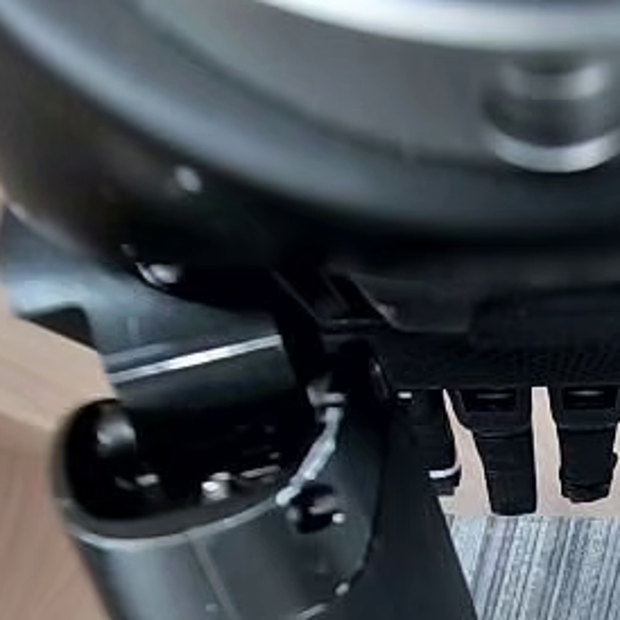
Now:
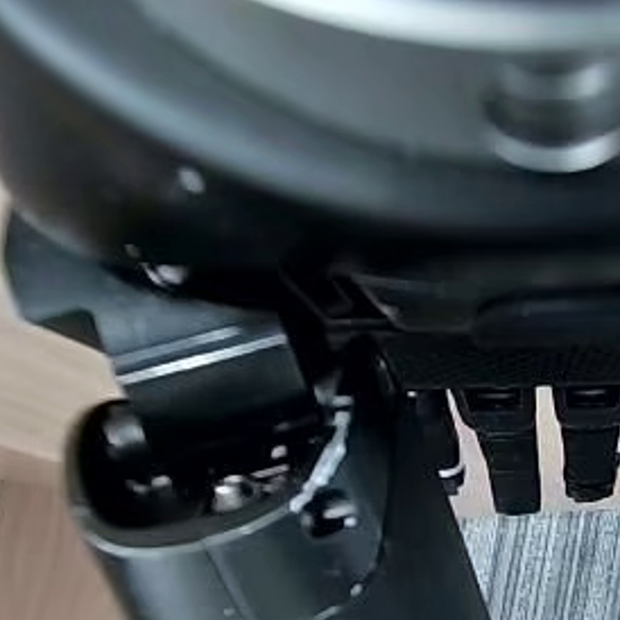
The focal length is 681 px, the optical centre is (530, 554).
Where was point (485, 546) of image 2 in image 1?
[471, 546]
